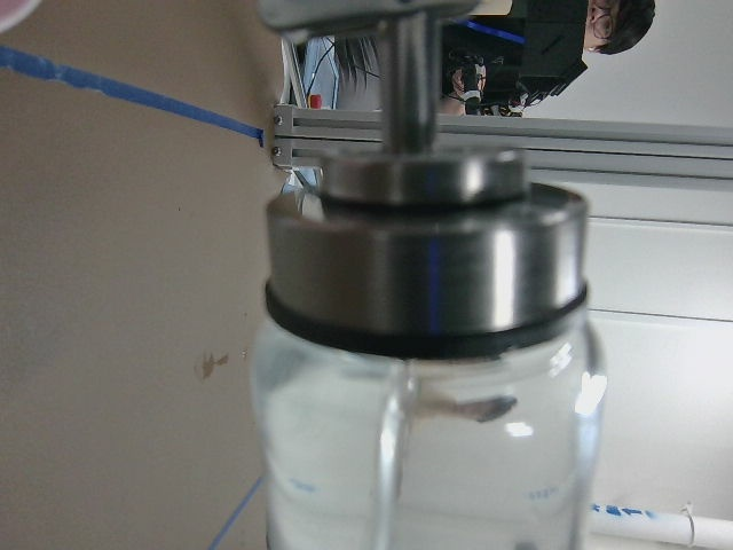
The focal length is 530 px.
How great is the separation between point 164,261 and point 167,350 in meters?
0.068

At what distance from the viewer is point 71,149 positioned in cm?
28.2

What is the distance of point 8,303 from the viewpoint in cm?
25.0

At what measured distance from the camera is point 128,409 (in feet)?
1.167

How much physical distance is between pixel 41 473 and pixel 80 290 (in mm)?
99

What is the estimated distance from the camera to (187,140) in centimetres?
40.2

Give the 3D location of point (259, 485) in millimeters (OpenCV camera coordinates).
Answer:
(-131, 257, 641)

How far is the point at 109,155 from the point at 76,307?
0.091 meters

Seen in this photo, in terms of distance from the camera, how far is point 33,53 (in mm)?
251

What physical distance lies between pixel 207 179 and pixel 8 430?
246 mm

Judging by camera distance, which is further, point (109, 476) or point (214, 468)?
point (214, 468)

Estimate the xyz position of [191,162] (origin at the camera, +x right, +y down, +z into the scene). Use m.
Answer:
(-0.137, -0.087, 0.413)

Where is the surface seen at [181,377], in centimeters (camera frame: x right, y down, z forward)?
(-15.0, 8.4, 42.5)

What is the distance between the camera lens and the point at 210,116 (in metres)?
0.437

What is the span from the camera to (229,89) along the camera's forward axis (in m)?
0.467

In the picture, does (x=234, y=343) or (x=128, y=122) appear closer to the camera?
(x=128, y=122)

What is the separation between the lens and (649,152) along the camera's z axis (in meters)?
0.517

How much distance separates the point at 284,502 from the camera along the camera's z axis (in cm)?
29.0

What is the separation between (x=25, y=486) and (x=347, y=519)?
0.542ft

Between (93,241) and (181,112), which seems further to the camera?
(181,112)

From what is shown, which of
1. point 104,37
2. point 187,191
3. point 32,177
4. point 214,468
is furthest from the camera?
point 214,468

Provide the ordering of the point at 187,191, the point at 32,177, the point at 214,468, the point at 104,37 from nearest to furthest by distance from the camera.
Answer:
the point at 32,177
the point at 104,37
the point at 187,191
the point at 214,468

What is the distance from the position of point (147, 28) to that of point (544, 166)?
0.380 m
